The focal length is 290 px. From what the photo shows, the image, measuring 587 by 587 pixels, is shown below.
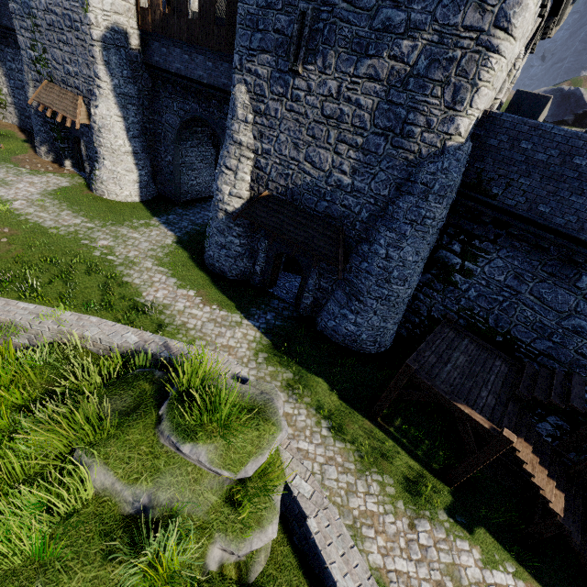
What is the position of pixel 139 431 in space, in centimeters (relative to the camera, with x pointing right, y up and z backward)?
(-222, -200, -424)

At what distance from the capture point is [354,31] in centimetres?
962

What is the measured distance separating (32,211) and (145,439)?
67.3 feet

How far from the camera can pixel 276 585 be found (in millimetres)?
4121

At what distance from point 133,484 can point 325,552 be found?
2811 mm

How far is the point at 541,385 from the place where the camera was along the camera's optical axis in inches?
368

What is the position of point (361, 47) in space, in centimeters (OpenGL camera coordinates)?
(226, 813, -969)

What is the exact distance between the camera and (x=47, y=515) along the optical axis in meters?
3.59

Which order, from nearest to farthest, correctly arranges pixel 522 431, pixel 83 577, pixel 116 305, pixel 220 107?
1. pixel 83 577
2. pixel 522 431
3. pixel 116 305
4. pixel 220 107

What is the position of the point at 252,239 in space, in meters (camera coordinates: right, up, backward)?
(-2.21, 2.90, -15.88)

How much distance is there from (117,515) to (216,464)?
138 centimetres

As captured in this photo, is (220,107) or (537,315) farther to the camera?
(220,107)

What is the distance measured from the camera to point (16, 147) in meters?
24.3

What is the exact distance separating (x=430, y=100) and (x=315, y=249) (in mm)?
6471

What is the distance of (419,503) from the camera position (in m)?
9.14

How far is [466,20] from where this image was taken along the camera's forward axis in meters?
8.13

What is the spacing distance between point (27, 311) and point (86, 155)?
20.7m

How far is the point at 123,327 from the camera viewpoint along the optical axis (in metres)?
6.41

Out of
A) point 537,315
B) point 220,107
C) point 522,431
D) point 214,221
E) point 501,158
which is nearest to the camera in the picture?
point 522,431

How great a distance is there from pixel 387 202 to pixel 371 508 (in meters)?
10.3

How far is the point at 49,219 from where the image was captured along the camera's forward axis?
17.5 m

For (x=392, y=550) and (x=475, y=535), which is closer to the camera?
(x=392, y=550)

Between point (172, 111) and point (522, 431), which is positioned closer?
point (522, 431)
